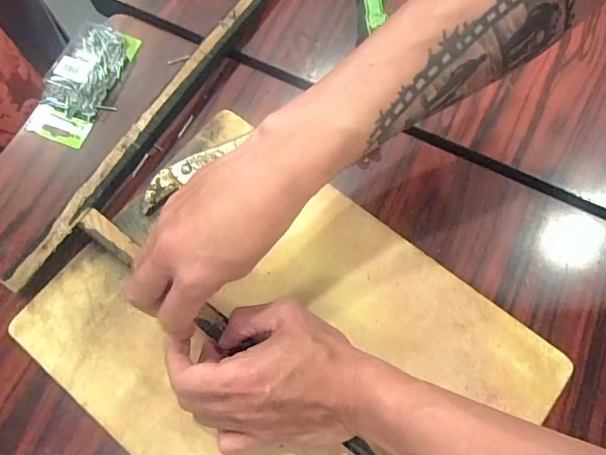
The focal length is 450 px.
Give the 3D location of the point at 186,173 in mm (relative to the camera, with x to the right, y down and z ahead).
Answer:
(-96, -44, 372)

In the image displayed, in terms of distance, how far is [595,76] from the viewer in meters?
0.421

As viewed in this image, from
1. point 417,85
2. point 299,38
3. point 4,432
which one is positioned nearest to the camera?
point 417,85

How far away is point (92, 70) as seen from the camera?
0.417m

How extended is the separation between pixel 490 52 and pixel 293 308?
0.194 metres

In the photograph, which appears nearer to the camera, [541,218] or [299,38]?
[541,218]

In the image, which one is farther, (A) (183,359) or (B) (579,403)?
(B) (579,403)

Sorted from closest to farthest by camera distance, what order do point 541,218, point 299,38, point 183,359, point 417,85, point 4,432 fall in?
point 417,85, point 183,359, point 4,432, point 541,218, point 299,38

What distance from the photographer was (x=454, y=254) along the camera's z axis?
37.6cm

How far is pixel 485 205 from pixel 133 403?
324 millimetres

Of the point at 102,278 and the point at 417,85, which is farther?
the point at 102,278

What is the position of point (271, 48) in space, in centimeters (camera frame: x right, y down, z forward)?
(-3.0, -16.8, 42.4)

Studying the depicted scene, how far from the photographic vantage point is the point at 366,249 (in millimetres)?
367

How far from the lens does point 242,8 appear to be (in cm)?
41.3

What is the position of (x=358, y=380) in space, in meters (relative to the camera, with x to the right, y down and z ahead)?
(0.034, 0.092, 0.272)

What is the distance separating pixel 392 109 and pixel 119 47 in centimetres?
30.4

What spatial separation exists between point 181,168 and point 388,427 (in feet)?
0.821

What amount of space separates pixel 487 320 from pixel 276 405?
0.178 meters

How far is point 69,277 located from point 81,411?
10.1 centimetres

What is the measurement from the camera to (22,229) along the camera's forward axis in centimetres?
38.3

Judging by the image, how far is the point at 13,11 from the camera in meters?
0.852

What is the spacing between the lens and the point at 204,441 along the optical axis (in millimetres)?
318

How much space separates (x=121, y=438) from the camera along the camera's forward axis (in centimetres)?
31.9
